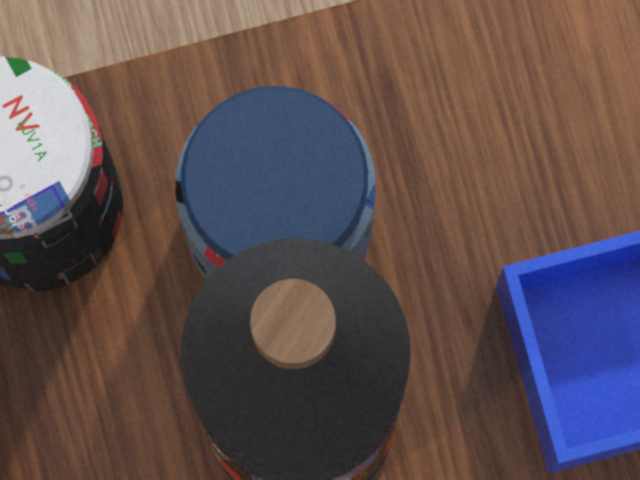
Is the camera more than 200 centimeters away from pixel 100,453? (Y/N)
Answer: N
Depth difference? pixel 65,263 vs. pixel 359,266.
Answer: 18.8 centimeters
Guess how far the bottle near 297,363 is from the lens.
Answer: 89.5 centimeters
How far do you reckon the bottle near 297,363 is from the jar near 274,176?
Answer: 22.2 centimeters
